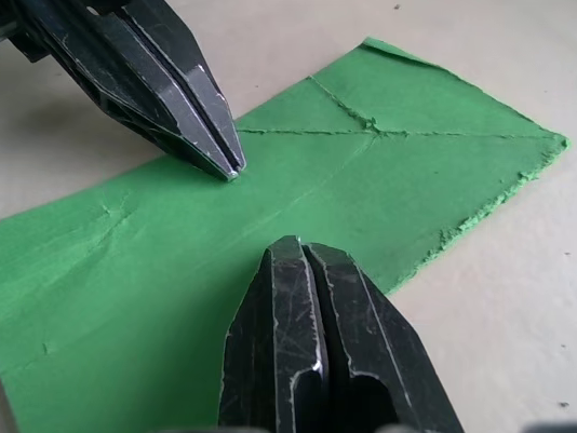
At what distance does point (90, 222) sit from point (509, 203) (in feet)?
0.367

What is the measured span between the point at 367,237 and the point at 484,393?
0.042 m

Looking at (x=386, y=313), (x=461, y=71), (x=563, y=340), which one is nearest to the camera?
(x=386, y=313)

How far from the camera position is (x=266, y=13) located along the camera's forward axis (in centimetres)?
16.7

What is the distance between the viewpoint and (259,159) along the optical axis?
0.410 feet

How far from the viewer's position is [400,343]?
0.214ft

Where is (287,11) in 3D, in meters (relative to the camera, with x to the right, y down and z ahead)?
(0.000, -0.083, 0.167)

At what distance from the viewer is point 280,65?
0.150 metres

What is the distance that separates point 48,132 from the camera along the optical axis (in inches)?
5.35

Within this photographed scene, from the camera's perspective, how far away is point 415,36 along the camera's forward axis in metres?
0.156

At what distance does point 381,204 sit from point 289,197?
0.025m

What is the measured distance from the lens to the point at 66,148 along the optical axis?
5.23 inches

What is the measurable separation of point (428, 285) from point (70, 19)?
4.47 inches

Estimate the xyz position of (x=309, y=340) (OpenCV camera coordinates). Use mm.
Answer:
(3, 18, 64)

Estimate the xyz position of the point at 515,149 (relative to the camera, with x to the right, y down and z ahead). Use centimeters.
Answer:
(6.5, -1.9, 12.1)

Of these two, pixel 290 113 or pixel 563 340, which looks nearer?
pixel 563 340

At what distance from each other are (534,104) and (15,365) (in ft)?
0.527

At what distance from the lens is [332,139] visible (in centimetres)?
12.7

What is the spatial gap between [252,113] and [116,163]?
46 millimetres

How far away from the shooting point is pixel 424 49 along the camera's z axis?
0.152 metres

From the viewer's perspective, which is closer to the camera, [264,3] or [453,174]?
[453,174]

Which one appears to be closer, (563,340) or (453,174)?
(563,340)

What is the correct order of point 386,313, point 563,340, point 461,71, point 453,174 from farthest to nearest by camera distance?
point 461,71 > point 453,174 > point 563,340 > point 386,313
